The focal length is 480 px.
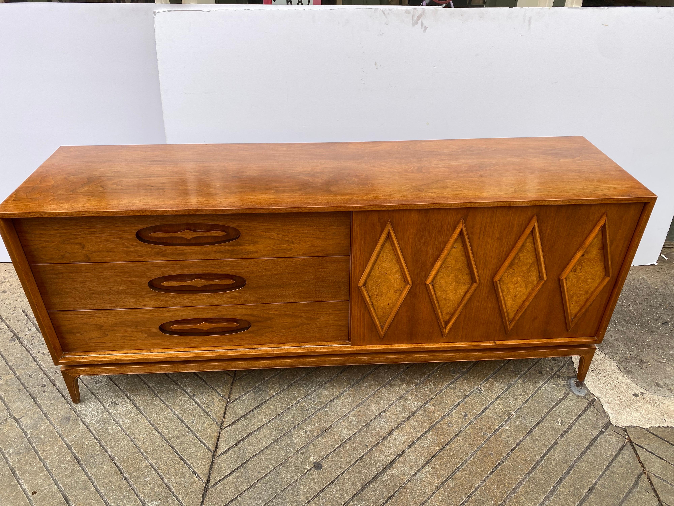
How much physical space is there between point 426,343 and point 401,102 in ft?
3.51

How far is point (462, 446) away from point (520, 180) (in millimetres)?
944

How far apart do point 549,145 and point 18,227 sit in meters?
1.91

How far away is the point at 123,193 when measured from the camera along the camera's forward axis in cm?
152

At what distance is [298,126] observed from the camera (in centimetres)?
217

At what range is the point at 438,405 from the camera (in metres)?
1.83

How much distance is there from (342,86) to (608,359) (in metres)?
1.63

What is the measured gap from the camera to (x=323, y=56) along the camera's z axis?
2016mm

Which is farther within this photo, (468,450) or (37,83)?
(37,83)

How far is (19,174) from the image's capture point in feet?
7.55

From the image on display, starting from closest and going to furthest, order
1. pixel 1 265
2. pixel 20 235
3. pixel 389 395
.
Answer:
pixel 20 235 → pixel 389 395 → pixel 1 265

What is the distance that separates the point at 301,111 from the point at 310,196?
768 millimetres

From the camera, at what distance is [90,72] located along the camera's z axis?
2092mm

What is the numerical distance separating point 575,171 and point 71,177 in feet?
5.70

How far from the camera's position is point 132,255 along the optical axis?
155cm

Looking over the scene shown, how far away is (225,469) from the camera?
160cm

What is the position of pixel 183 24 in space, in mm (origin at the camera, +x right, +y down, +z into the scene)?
(-622, -927, 1937)

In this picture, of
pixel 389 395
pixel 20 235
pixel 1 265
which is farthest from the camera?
pixel 1 265

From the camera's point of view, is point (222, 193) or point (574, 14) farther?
point (574, 14)

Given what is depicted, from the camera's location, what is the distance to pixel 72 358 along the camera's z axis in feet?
5.62

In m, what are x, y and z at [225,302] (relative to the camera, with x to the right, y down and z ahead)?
(-0.39, 0.17, 1.68)

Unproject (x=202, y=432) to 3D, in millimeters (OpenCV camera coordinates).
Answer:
(-485, 649, 1726)

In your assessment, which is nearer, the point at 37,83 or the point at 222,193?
the point at 222,193
